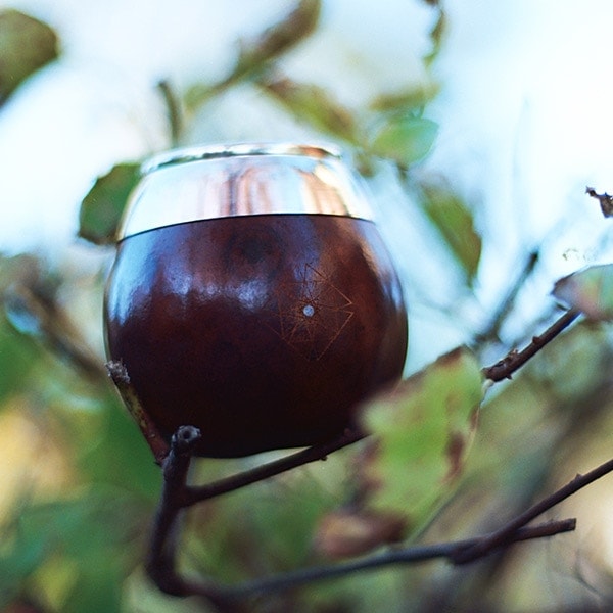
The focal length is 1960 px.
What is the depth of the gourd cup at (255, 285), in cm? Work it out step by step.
Opposite edges: (255, 145), (255, 455)
True span ≈ 8.1 cm
Apparent span = 455 - 145 = 310 px
Depth = focal length * true span / apparent span = 1960 * 8.1 / 310 = 51.2 cm
